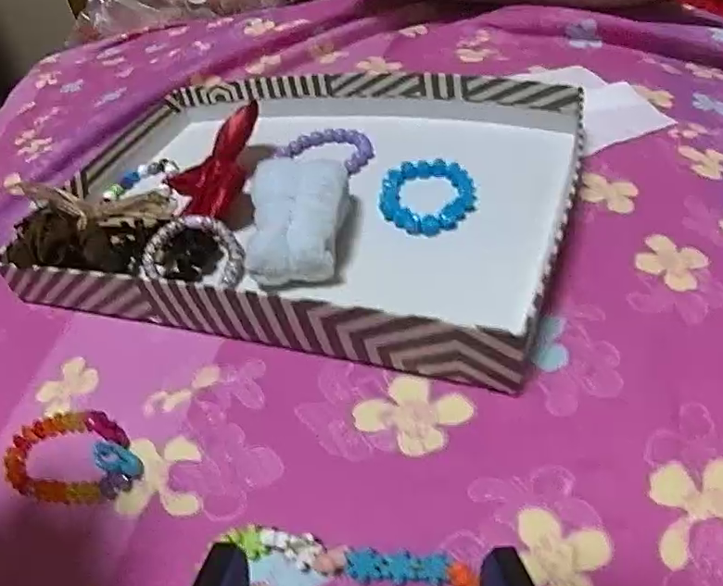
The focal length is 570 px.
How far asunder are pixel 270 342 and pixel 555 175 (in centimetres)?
19.7

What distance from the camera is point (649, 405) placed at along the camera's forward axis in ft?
0.67

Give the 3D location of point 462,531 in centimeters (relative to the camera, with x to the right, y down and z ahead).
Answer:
(3.5, 8.2, 18.1)

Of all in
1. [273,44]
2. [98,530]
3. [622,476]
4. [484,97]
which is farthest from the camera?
[273,44]

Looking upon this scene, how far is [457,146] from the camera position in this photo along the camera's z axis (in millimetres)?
364

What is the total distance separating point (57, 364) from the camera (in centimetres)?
28.8

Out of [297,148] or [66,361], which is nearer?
[66,361]

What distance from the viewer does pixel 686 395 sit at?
204 mm

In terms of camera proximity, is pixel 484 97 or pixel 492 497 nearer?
pixel 492 497

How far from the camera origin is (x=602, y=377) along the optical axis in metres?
0.22

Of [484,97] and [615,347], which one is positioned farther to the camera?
[484,97]

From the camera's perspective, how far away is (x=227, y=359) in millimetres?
263

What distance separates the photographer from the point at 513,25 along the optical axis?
51.8 cm

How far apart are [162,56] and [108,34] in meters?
0.30

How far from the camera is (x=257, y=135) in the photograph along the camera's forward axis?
0.43 metres

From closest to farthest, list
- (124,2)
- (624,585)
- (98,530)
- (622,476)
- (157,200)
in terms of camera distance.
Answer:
1. (624,585)
2. (622,476)
3. (98,530)
4. (157,200)
5. (124,2)

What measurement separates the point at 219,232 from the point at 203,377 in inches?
3.51

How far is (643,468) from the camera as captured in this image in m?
0.18

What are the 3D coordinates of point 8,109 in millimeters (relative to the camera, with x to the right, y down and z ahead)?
(-536, -315, 731)

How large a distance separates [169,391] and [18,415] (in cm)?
9.9

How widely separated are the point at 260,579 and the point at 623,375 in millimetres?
166

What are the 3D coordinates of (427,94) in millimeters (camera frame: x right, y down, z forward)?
(46, -143, 385)

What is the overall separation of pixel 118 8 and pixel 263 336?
2.976ft
